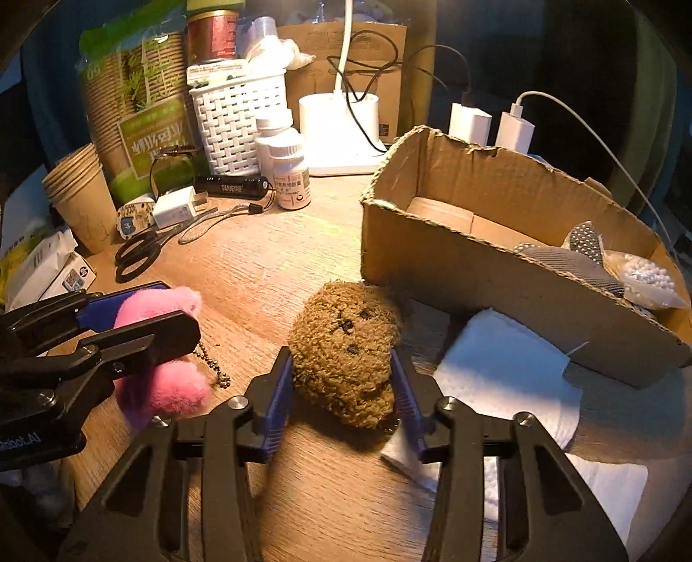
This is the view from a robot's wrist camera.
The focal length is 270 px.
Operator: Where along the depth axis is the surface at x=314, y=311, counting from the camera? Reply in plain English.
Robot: From where the picture was taken, the surface at x=314, y=311 is about 12.3 centimeters away.
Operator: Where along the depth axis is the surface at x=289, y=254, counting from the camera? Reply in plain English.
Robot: From where the picture was taken, the surface at x=289, y=254 is about 19.0 centimeters away.
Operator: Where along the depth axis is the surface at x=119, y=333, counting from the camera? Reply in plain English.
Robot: From where the picture was taken, the surface at x=119, y=333 is about 7.3 centimeters away.
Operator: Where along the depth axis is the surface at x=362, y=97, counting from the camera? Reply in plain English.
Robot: From where the picture was taken, the surface at x=362, y=97 is about 25.0 centimeters away.
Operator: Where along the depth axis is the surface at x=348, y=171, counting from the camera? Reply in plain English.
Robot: From where the picture was taken, the surface at x=348, y=171 is about 26.0 centimeters away.
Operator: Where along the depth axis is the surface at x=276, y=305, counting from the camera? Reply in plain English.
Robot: From where the picture was taken, the surface at x=276, y=305 is about 16.2 centimeters away.
